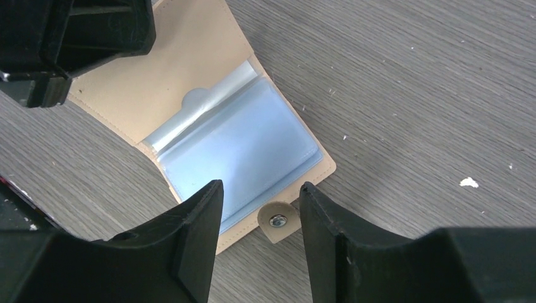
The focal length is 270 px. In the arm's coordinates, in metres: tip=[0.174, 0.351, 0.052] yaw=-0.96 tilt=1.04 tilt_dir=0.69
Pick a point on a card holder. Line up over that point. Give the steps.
Card holder: at (248, 146)
Spot straight below the gripper: (267, 190)
Offset right in the image ≈ -0.013 m
Offset up in the image ≈ 0.031 m
Image right, in the arm's axes = (cos(yaw), sin(yaw)) = (cos(-0.96), sin(-0.96)) = (0.574, -0.819)
Image up, in the arm's axes = (-sin(yaw), cos(yaw)) = (0.819, 0.574)
Move = offset right × image right + offset up × image up = -0.013 × (0.574, -0.819) + 0.031 × (0.819, 0.574) = (0.018, 0.028) m
Goal = tip + move = (0.174, 0.351) + (0.018, 0.028) = (0.192, 0.379) m
Distance to move = √(0.018² + 0.028²) = 0.033 m
Lined up already (within 0.02 m)? 0.033 ≥ 0.02, so no
